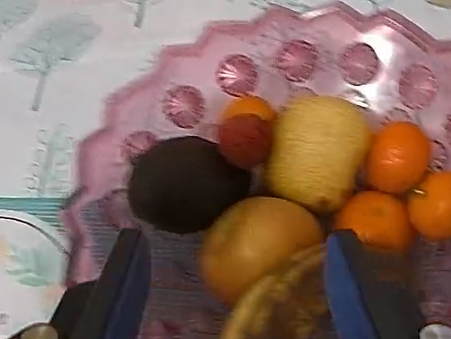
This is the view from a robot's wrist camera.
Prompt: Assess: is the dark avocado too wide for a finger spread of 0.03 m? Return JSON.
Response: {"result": true}

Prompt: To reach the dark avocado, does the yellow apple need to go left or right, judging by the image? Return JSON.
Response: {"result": "left"}

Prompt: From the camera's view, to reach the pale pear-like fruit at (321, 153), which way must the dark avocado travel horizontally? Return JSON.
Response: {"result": "right"}

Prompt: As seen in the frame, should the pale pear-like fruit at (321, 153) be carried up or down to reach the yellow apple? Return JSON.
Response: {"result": "down"}

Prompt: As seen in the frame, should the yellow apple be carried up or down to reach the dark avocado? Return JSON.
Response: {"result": "up"}

